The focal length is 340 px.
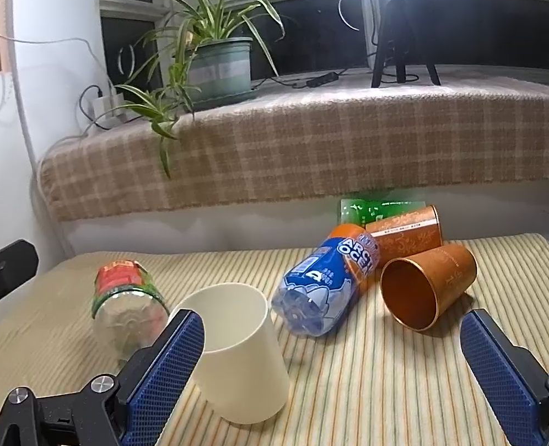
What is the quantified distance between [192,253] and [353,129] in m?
0.326

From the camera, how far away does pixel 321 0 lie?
98.7cm

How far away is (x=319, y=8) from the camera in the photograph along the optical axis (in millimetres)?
1004

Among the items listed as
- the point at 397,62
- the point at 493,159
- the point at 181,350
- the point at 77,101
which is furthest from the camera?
the point at 77,101

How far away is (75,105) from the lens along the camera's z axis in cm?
66.9

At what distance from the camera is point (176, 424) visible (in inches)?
9.67

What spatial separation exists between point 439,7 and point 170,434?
129.6cm

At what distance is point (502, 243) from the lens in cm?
37.6

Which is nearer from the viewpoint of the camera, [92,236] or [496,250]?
[496,250]

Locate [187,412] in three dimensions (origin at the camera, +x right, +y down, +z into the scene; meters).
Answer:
(-0.081, 0.162, 0.255)

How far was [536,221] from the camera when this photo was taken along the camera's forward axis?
410 millimetres

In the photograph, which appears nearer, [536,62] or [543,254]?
[543,254]

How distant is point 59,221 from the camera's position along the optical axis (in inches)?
23.75

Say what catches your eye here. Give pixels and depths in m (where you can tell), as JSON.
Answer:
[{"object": "blue bottle", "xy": [325, 287], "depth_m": 0.294}, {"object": "orange cup", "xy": [427, 284]}]

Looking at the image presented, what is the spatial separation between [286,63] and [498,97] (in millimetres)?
916

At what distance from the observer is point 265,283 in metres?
0.412

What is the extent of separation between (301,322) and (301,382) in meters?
0.057

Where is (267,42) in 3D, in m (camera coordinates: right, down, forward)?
(-0.045, -0.644, 1.101)
